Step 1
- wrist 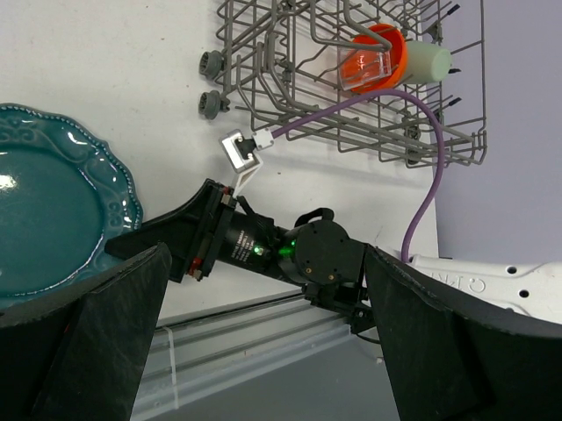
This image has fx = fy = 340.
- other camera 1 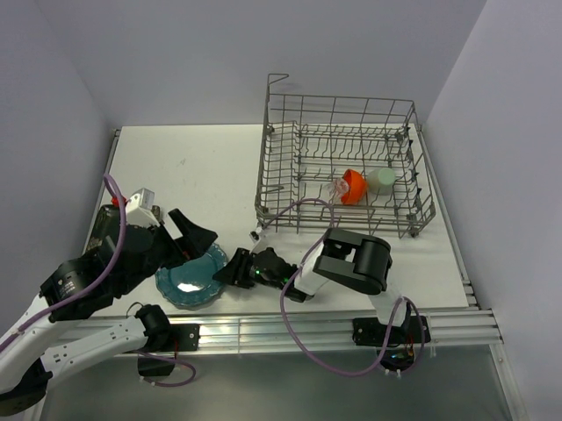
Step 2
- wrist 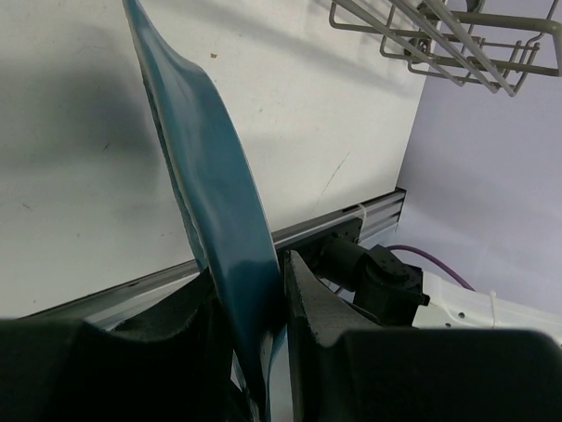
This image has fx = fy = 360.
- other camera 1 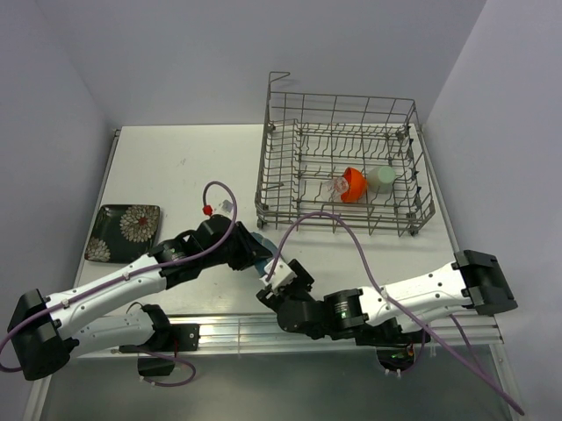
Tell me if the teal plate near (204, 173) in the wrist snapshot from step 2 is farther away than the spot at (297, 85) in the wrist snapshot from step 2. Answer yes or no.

No.

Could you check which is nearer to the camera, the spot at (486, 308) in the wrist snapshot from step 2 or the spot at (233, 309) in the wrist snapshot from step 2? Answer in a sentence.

Pretty sure it's the spot at (233, 309) in the wrist snapshot from step 2.

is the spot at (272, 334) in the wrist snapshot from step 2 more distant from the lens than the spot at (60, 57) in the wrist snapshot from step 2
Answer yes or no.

No.

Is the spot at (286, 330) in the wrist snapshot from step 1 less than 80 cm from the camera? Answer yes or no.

Yes.

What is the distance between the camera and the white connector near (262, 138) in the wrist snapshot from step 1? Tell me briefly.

Maybe 34.9 cm.

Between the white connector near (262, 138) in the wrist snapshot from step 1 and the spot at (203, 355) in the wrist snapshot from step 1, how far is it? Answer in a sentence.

The distance is about 27.1 cm.

